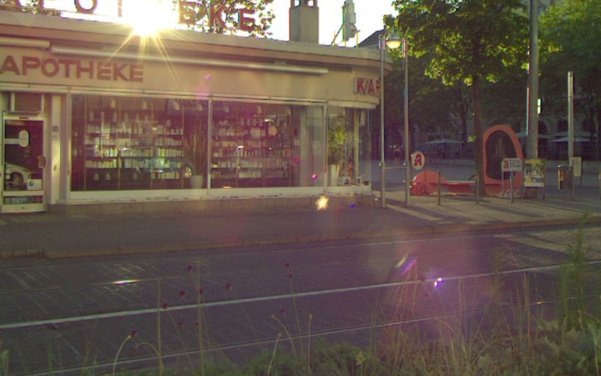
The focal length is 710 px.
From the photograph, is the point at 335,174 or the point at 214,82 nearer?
the point at 214,82

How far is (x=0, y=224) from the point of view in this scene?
41.0 feet

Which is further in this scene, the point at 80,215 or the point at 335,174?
the point at 335,174

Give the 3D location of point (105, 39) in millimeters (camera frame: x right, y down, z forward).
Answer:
(-4264, -3117, 15095)

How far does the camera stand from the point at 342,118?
20405 millimetres

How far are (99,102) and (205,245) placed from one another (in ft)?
97.2

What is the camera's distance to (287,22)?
1896cm

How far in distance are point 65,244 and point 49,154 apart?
5784 mm

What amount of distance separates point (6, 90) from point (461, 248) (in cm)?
971

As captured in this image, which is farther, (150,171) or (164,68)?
(150,171)

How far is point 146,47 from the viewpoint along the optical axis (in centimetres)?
1569

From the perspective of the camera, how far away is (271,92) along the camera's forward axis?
17.6 meters

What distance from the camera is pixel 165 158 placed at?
29.0 metres

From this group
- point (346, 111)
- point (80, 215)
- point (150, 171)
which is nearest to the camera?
point (80, 215)

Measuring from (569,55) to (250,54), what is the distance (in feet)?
125

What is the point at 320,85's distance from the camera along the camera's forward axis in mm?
18417

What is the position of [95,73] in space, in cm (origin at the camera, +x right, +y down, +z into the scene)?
(-450, -239, 1513)

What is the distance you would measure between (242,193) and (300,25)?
4.79 meters

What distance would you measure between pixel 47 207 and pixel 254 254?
23.4ft

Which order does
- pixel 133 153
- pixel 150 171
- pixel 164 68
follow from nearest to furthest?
pixel 164 68, pixel 150 171, pixel 133 153

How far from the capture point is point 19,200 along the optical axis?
1504cm

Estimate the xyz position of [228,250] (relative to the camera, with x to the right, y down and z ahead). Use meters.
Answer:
(-1.05, 0.86, 10.25)

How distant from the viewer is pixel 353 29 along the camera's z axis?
63.7ft
